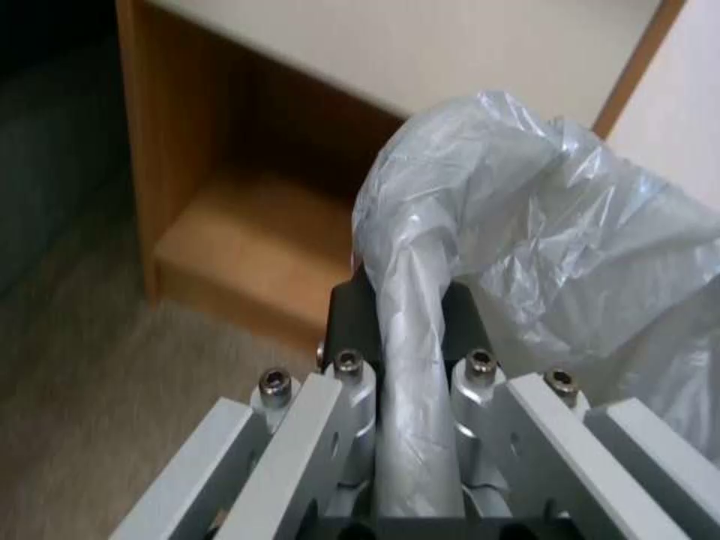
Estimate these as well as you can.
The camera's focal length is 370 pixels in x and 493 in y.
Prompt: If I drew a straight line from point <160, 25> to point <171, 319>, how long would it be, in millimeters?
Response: 256

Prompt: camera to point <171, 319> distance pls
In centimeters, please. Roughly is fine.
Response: 46

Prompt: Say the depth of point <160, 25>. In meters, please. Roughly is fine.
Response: 0.33

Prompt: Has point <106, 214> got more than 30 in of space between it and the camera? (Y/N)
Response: N

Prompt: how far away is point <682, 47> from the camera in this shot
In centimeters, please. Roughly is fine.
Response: 53

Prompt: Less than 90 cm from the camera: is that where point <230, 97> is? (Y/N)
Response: Y

